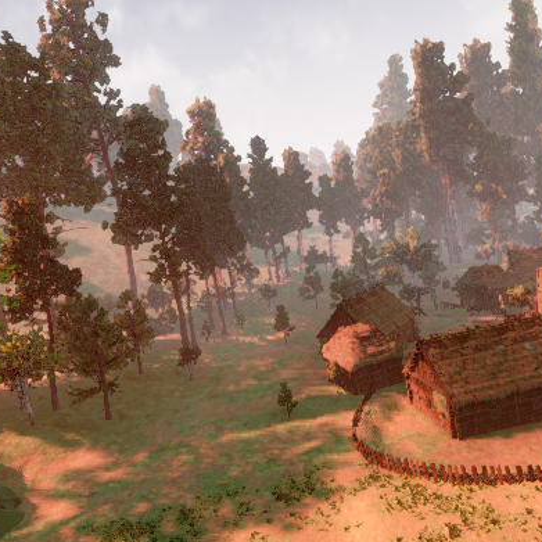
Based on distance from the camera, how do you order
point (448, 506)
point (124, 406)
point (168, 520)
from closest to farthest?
1. point (448, 506)
2. point (168, 520)
3. point (124, 406)

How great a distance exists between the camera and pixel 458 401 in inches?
1567

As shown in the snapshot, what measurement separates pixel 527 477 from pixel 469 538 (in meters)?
7.18

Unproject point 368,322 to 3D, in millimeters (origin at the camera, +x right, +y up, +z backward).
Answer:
(12504, -6552, -59506)

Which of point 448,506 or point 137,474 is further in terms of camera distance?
point 137,474

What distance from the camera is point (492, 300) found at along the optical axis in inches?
2839

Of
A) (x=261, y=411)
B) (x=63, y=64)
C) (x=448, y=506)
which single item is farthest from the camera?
(x=63, y=64)

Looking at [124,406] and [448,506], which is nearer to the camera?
[448,506]

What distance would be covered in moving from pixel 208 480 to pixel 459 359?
2454 centimetres

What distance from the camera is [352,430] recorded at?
39277mm

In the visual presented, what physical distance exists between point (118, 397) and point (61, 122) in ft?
143

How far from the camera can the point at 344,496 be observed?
31.5m

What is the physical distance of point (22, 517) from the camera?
35189 mm

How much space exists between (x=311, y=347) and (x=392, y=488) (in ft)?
120

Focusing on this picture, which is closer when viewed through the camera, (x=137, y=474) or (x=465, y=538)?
(x=465, y=538)

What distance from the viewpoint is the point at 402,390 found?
50.1m

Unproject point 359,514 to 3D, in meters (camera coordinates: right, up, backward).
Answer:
(5.43, -15.17, -29.21)

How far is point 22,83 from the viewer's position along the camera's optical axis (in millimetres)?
60089

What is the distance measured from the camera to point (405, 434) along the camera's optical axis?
1671 inches

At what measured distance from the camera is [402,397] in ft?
161

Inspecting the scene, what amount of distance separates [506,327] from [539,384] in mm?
5737

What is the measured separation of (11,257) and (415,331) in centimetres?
5363

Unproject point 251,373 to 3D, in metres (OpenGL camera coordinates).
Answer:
(-2.77, -13.41, -59.61)
